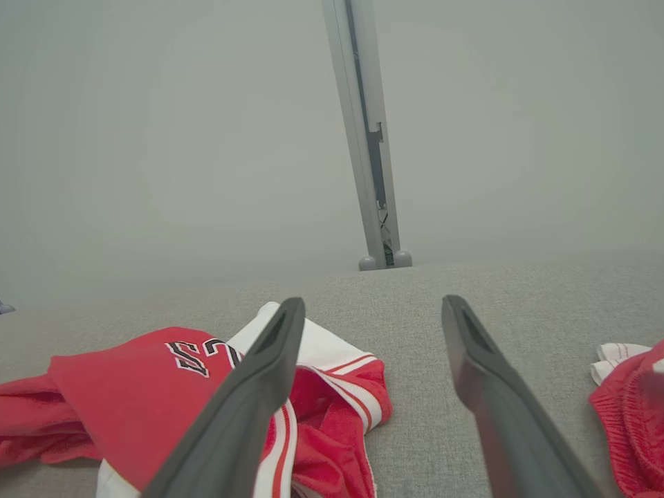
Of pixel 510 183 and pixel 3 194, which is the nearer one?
pixel 510 183

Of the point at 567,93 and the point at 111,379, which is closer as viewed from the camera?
the point at 111,379

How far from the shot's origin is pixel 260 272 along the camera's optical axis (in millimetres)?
795

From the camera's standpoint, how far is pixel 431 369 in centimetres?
25.5

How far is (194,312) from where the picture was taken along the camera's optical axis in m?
0.42

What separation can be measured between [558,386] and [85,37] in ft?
2.77

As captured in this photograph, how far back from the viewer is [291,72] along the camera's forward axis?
0.61 m

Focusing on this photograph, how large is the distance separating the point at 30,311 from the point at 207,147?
0.39 m

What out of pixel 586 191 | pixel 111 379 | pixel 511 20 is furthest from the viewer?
pixel 586 191

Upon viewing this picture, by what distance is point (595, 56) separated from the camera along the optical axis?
51.0 centimetres

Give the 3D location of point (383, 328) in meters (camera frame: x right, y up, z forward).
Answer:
(0.048, -0.075, 0.315)

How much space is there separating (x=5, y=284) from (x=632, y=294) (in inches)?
50.09

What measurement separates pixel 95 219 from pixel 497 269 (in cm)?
81.9

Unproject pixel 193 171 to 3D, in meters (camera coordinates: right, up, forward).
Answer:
(-0.270, 0.150, 0.713)

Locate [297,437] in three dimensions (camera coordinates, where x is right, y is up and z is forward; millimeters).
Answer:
(-19, -100, 175)

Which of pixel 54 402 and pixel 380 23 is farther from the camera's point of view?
pixel 380 23

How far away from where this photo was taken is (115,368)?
225 millimetres

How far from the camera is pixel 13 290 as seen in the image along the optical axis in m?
0.92

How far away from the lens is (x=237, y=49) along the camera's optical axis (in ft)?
1.99

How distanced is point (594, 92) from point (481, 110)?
0.18 m

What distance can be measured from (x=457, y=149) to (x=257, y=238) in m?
0.44

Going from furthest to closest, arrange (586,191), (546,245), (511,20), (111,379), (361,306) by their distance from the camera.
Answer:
(546,245), (586,191), (511,20), (361,306), (111,379)

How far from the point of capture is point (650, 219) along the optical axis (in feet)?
1.96
